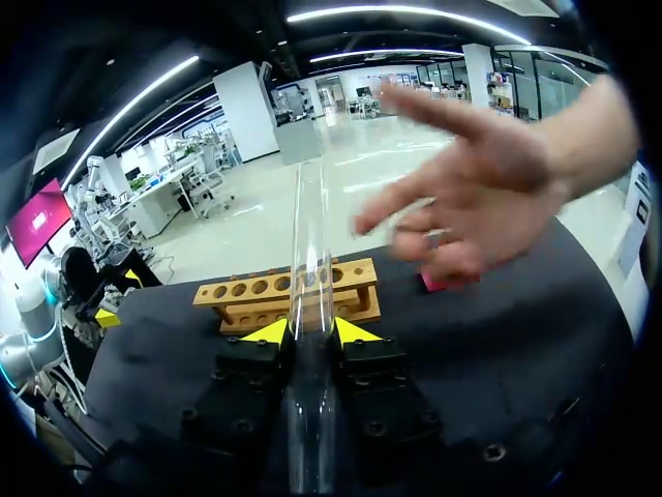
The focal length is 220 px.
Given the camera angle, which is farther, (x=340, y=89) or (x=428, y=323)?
(x=340, y=89)

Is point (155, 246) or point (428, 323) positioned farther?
point (155, 246)

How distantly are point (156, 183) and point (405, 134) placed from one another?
4.947 metres

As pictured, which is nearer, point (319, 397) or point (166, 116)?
point (319, 397)

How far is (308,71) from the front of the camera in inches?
198.06

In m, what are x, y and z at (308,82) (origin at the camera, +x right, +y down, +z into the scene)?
(-0.262, -4.674, 5.197)

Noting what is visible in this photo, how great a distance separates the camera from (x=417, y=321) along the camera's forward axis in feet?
0.814

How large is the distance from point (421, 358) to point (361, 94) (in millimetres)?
6976

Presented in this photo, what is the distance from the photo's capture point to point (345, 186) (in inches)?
100.59

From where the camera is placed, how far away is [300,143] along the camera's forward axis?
3529 millimetres

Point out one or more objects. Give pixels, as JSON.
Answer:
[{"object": "clear glass test tube", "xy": [311, 238]}, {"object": "rack", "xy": [291, 295]}]

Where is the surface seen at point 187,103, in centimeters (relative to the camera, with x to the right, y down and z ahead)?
(-356.7, -379.8, 432.2)

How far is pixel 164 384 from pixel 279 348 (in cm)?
33.4

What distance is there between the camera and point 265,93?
4111 millimetres

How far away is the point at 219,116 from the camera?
4780 mm

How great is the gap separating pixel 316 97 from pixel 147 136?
5.276 m

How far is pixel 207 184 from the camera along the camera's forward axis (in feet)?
9.167

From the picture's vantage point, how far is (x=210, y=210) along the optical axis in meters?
3.032
